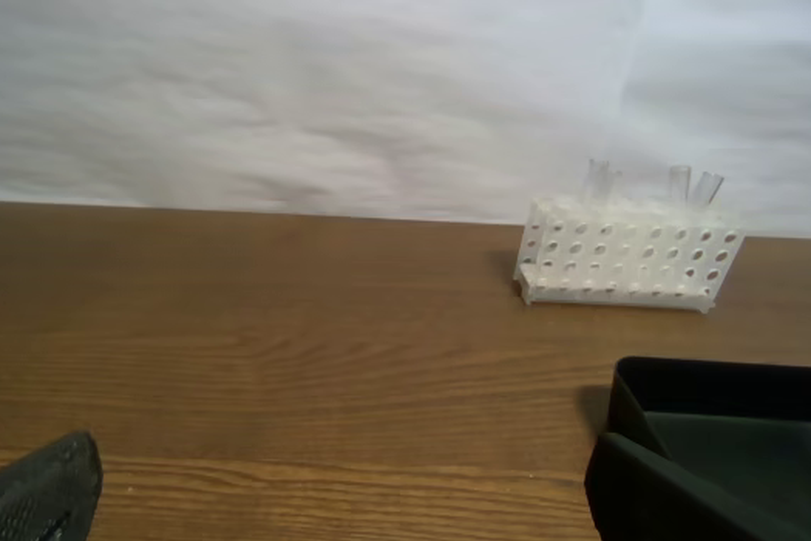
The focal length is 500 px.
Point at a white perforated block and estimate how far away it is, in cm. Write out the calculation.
Location: (623, 252)
Edge pixels: (626, 304), (631, 202)
Span in the image = √((631 − 626)² + (304 − 202)²) = 102 px
Actual span ≈ 9.4 cm
Depth = focal length × actual span ÷ span in the image = 500 × 9.4 ÷ 102 = 46.1 cm
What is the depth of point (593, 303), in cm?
47.4
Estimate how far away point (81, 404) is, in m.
0.343
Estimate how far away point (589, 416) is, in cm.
35.0
